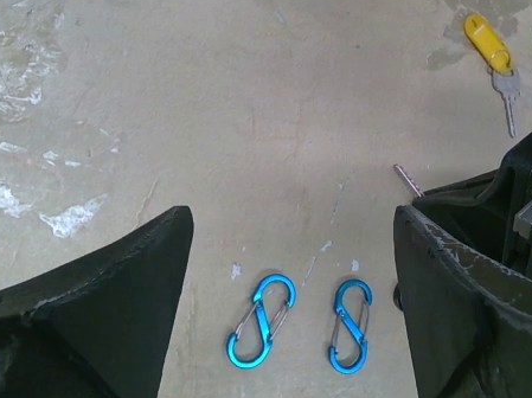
**Question:** Which way would a fan aimed from the yellow-tagged key at <479, 31> at the blue clip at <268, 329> push the air, right or left as seen by the camera?
**Answer:** Left

**Question:** When handing tools across in bottom-to-top image order, which of the yellow-tagged key at <479, 31> or the blue clip passes over last?
**Answer:** The yellow-tagged key

**Question:** Measuring each object's horizontal distance from the right edge of the image, which is closer, the yellow-tagged key at <479, 31> or the blue clip?
**Answer:** The yellow-tagged key

